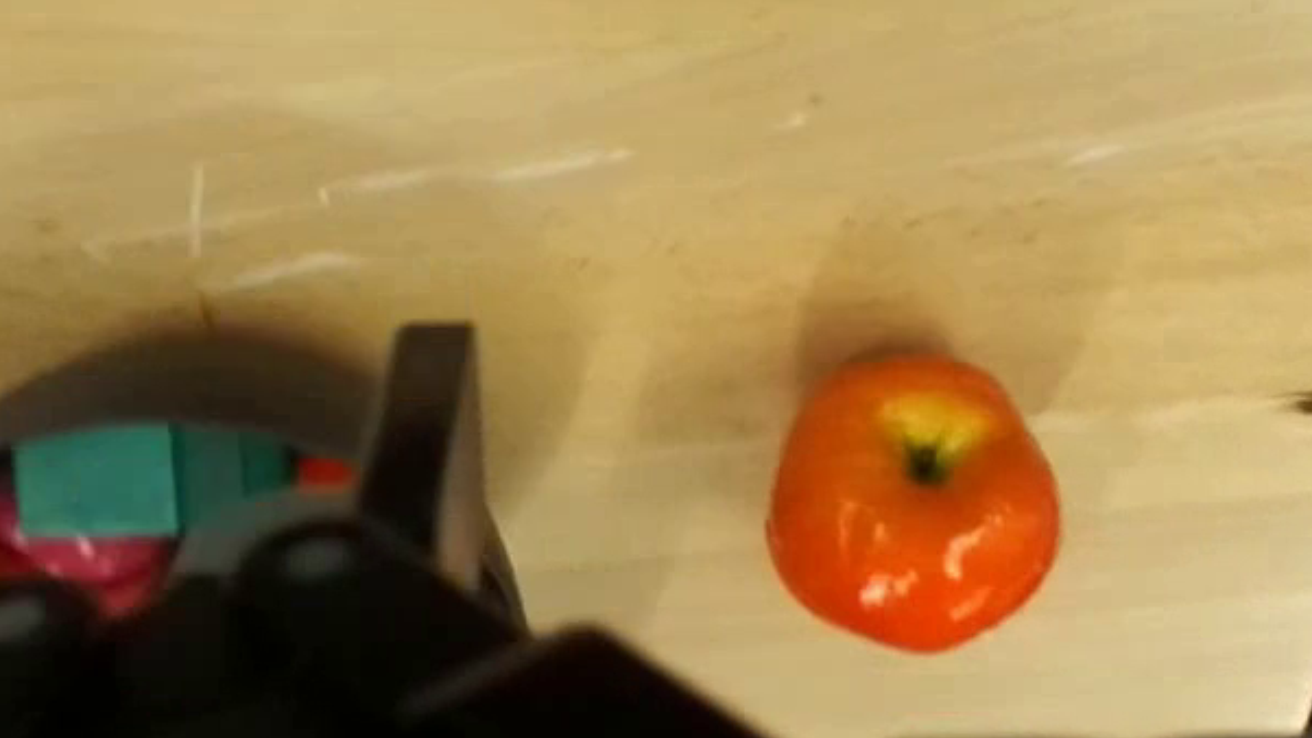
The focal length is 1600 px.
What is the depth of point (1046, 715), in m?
0.524
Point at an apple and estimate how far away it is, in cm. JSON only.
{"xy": [913, 507], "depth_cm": 41.4}
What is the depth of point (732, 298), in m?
0.421
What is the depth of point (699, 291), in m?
0.419
